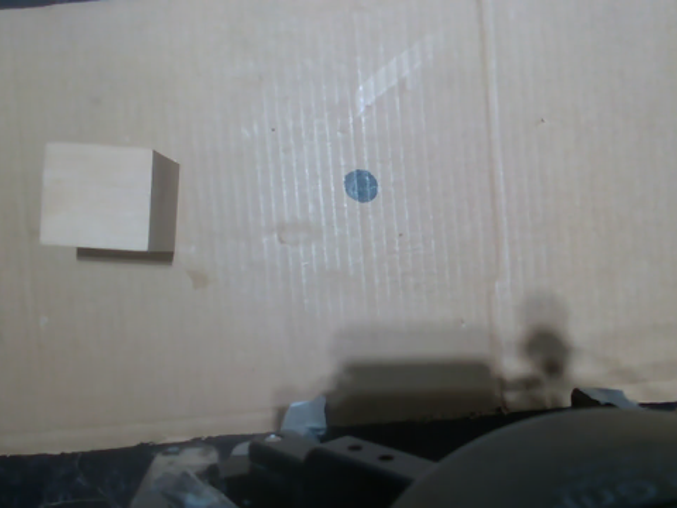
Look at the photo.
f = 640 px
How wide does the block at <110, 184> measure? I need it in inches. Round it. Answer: 3 in
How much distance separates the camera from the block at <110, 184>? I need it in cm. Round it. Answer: 36 cm
